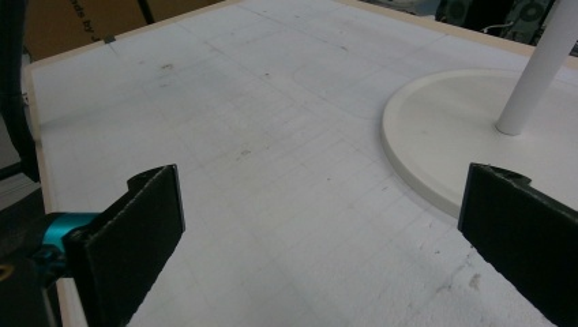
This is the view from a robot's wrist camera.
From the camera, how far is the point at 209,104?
Around 34.3 cm.
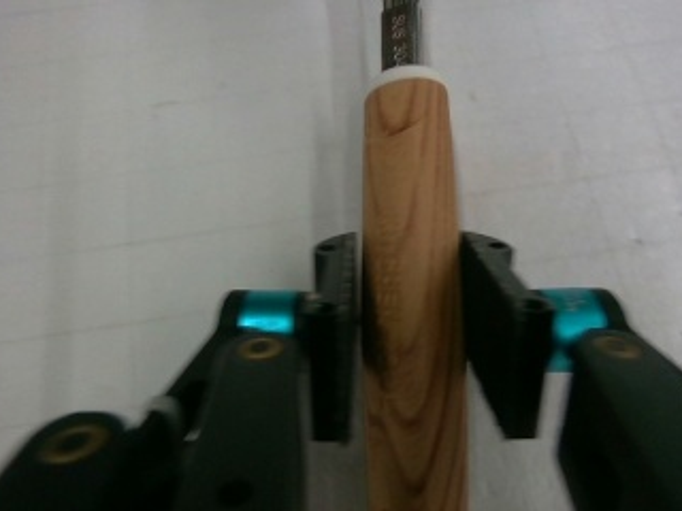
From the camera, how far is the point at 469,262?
Around 8.3 cm.
